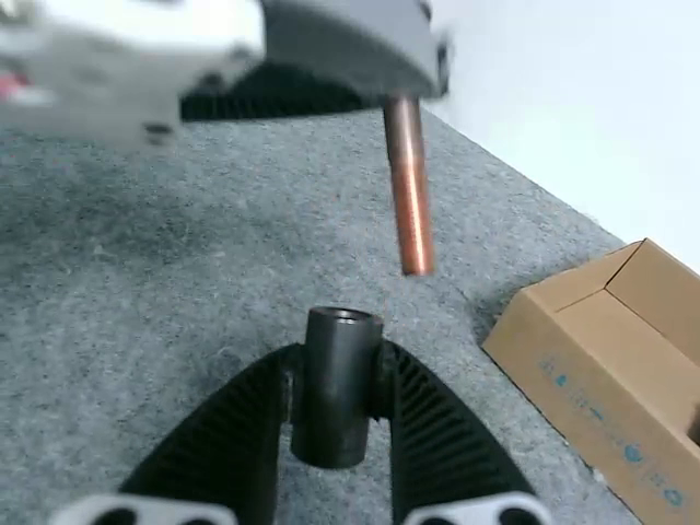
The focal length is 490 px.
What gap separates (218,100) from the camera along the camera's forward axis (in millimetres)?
124

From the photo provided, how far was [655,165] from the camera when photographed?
41.5 centimetres

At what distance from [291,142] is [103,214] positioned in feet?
0.57

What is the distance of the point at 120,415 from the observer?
20.5cm

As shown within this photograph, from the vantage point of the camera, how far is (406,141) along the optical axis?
0.11 metres

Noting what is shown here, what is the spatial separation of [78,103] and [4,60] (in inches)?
0.47

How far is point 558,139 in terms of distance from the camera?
0.47 meters

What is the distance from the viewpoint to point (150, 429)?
8.03 inches

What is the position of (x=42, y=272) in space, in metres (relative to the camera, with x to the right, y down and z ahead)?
(-0.160, 0.005, 0.248)

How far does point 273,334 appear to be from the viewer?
0.26 metres

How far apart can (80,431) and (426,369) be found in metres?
0.16

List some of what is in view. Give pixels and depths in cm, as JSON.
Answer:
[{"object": "black sleeve", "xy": [335, 421], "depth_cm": 11.8}]

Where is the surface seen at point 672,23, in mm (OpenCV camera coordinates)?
(236, -183, 375)

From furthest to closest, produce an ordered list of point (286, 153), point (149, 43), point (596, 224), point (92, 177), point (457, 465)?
point (596, 224) > point (286, 153) > point (92, 177) > point (457, 465) > point (149, 43)

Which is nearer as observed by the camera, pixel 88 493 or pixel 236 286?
pixel 88 493

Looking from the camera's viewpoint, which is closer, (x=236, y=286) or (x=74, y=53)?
(x=74, y=53)

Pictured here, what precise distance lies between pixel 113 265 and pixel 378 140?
0.28 m

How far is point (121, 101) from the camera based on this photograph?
0.08 m
